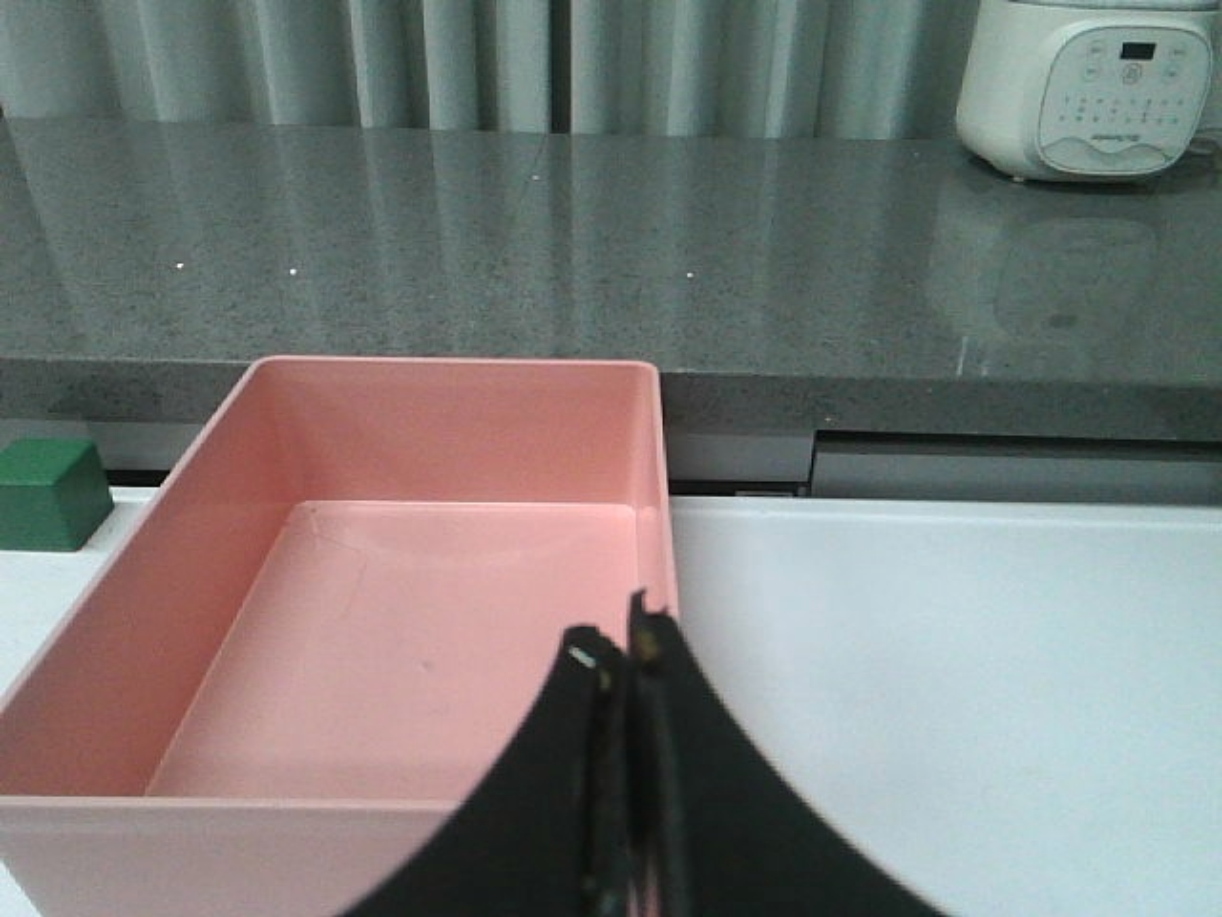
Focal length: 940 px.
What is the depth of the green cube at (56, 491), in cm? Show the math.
Real size ≈ 6.6 cm
Edges: (56, 440), (56, 549)
Size in pixels = 549 - 440 = 109 px
Distance = focal length × real size / size in pixels = 940 × 6.6 / 109 = 56.9 cm
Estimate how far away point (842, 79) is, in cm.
114.3
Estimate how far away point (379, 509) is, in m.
0.601
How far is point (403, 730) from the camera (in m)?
0.447
